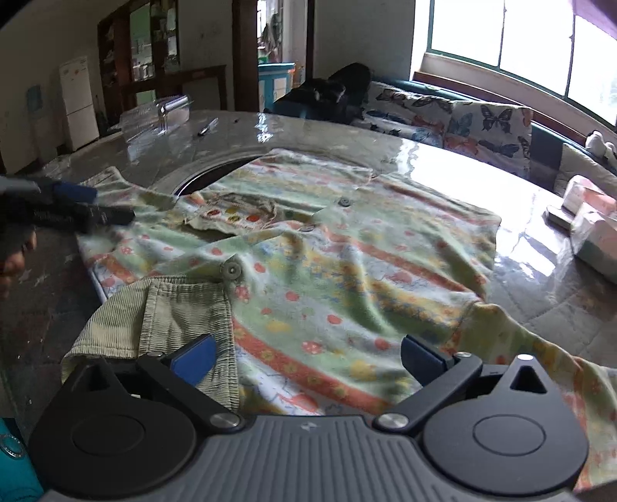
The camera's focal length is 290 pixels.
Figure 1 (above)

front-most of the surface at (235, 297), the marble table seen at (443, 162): surface at (235, 297)
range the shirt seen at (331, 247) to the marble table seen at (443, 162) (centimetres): 33
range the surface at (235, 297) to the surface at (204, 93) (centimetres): 314
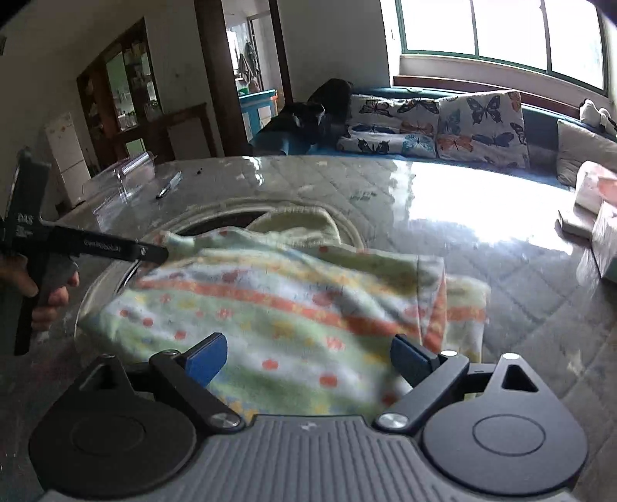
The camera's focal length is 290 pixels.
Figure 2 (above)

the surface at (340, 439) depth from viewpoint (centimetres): 5
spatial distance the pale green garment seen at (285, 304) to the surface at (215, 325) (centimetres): 5
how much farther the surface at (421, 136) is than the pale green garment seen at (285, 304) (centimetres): 128
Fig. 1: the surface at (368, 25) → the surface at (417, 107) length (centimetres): 78
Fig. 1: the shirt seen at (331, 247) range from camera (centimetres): 24
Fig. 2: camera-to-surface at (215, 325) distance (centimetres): 18
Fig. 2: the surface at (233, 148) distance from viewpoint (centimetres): 265
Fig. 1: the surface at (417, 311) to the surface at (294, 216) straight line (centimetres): 15
